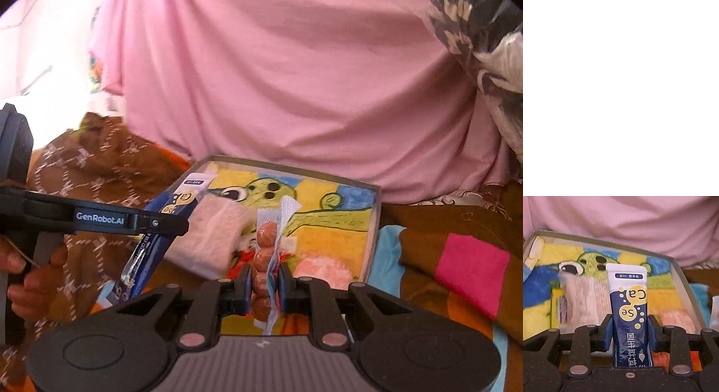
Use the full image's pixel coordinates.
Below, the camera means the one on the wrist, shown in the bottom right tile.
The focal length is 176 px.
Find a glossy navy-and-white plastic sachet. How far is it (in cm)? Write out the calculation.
Pixel: (628, 303)
Edge pixels: (612, 316), (647, 313)
Apparent size = sqrt((647 - 612)^2 + (316 - 313)^2) = 35 px
Actual size ≈ 3.1 cm
Distance = focal length * actual size / apparent size = 176 * 3.1 / 35 = 15.6 cm
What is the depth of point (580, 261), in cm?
36.3
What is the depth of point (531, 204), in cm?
30.2
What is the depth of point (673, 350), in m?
0.077
